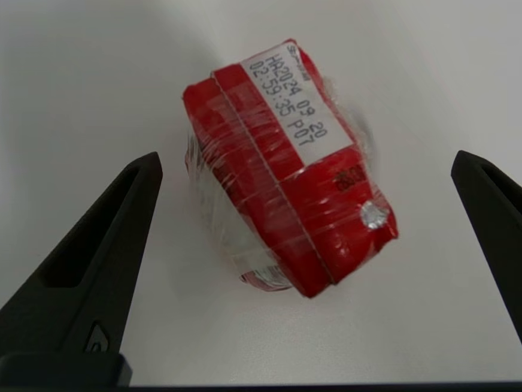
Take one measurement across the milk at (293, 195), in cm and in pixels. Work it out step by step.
Real size ≈ 4.6 cm
Edges: (238, 63), (330, 284)
Apparent size = √((330 - 238)² + (284 - 63)²) = 239 px
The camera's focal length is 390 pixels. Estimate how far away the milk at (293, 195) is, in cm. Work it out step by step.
Depth = focal length · real size / apparent size = 390 · 4.6 / 239 = 7.5 cm
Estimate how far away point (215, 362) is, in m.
0.15
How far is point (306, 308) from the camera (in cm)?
15.5
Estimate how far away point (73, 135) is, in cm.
15.5
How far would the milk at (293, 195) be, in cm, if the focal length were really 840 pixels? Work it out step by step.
Depth = focal length · real size / apparent size = 840 · 4.6 / 239 = 16.2 cm
